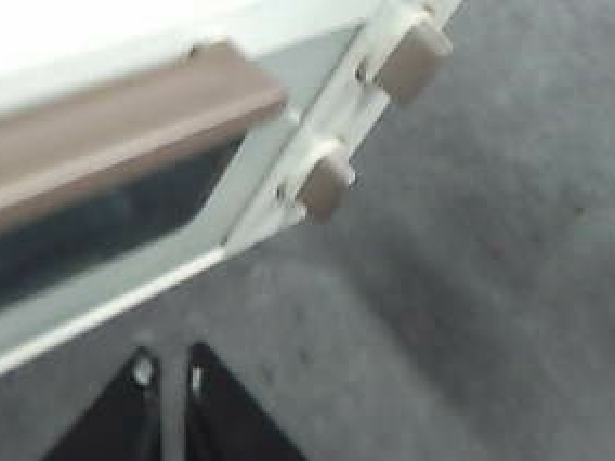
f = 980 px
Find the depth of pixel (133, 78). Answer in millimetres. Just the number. 249
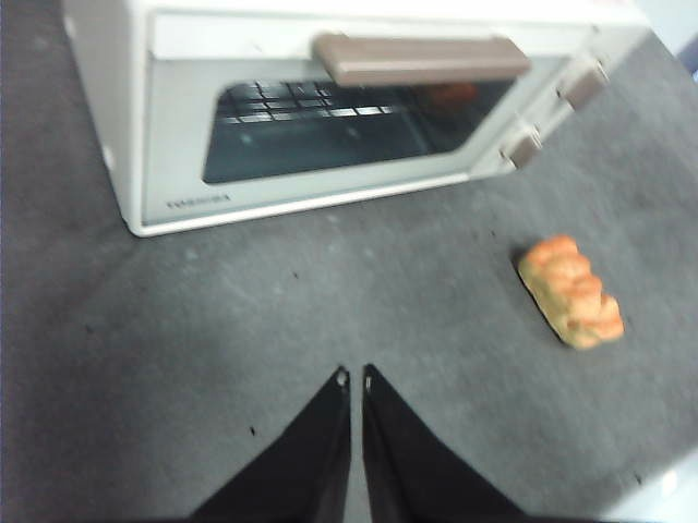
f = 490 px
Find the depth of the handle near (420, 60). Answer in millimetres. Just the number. 250
